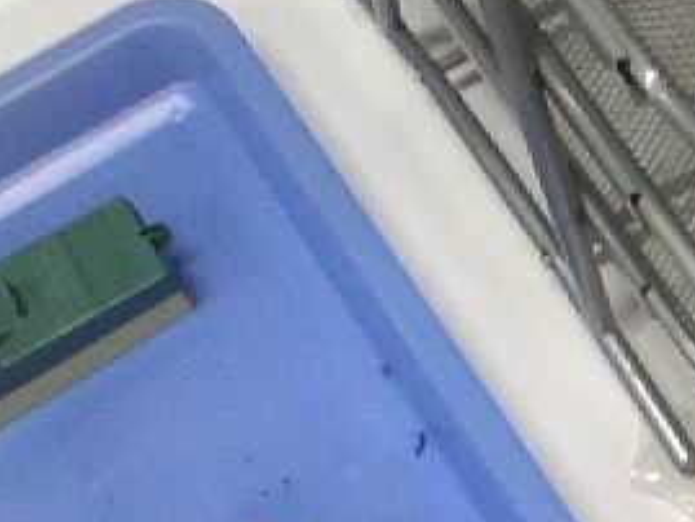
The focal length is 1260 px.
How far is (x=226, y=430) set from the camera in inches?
18.43

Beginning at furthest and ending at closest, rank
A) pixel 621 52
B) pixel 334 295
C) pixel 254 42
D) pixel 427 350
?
1. pixel 254 42
2. pixel 334 295
3. pixel 427 350
4. pixel 621 52

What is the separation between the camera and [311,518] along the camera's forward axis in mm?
444

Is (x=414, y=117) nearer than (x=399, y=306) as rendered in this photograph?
No

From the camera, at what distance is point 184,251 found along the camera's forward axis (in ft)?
1.67

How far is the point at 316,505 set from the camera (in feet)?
1.46

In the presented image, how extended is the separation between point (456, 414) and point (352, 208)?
93mm

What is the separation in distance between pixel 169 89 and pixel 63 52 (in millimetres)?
43

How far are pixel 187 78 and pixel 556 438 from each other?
0.22 meters

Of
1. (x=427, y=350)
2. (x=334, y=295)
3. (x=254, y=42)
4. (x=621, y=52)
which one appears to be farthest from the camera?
(x=254, y=42)

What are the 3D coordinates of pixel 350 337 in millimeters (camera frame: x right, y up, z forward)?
(1, -28, 476)

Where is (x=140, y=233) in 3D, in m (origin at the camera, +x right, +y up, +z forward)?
(-0.075, 0.010, 0.485)

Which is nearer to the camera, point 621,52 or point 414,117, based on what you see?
point 621,52

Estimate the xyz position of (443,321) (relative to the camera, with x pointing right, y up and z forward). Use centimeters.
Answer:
(3.5, -2.3, 47.2)

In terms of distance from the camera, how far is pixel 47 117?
539 mm

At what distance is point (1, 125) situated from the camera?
533 millimetres

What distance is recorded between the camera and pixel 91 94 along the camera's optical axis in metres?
0.54

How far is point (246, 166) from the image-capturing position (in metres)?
0.53

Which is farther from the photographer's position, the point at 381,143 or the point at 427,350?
the point at 381,143

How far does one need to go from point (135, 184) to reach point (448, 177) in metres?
0.13

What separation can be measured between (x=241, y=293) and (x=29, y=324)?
7.6cm

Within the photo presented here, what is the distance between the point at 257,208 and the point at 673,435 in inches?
7.50

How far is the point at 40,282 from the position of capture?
1.575ft
